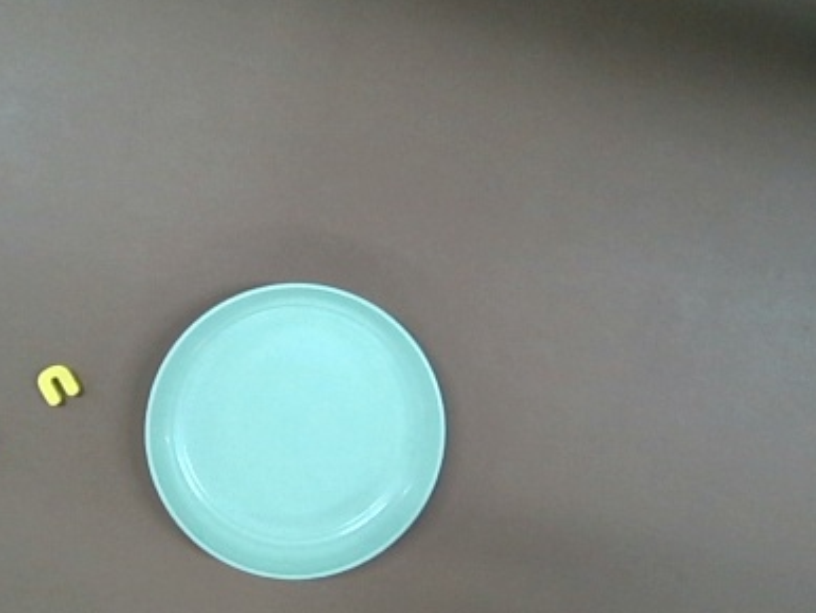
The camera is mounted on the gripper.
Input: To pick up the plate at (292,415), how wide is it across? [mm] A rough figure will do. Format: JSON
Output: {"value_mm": 199}
